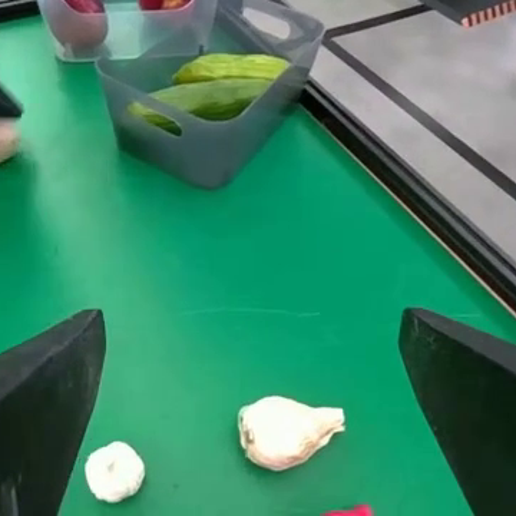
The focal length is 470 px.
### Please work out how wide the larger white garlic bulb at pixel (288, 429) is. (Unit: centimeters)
Around 3.8 centimeters.

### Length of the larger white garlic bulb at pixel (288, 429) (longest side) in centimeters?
Around 5.5 centimeters.

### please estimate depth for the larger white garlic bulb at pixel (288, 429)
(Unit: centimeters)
Around 26.8 centimeters.

